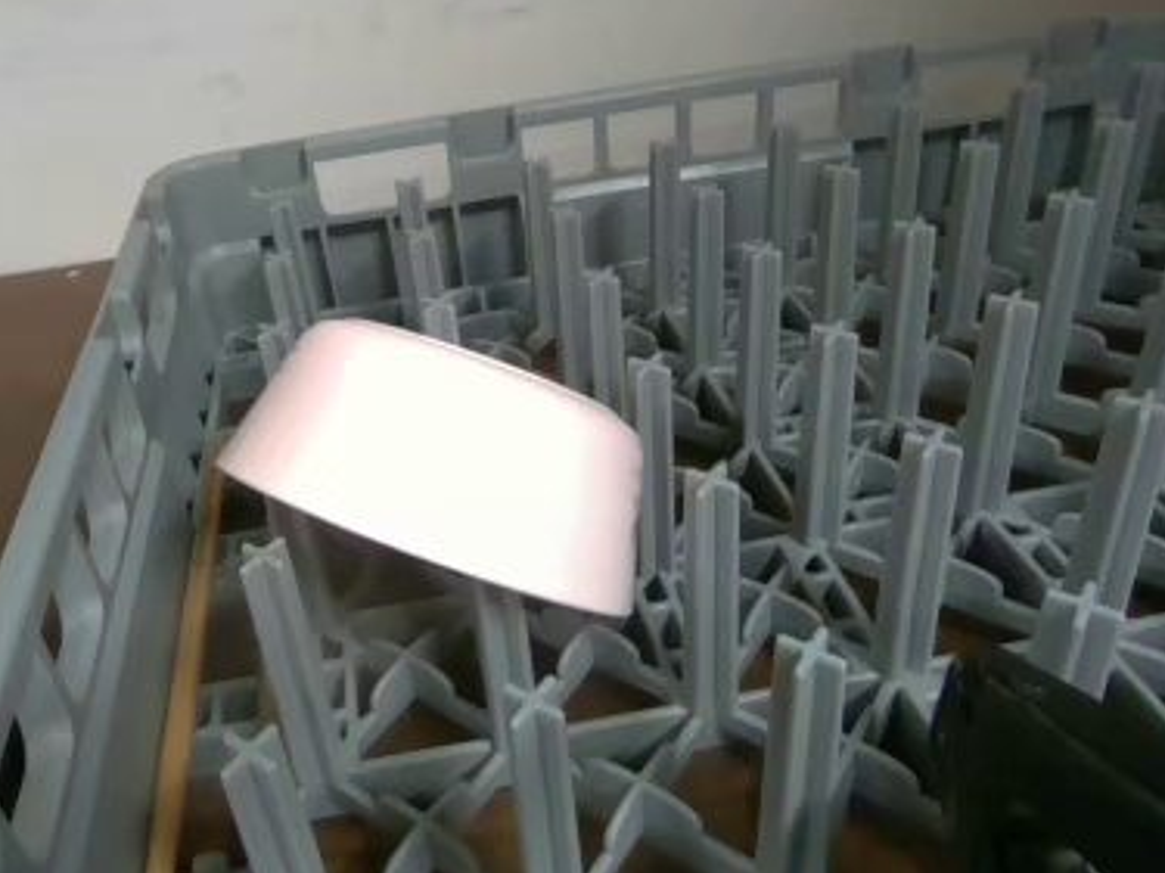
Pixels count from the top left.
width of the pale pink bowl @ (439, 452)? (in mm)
Around 51 mm.
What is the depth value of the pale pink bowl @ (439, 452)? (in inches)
Around 9.3 in.
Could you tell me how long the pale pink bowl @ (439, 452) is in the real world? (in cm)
Around 9.9 cm.
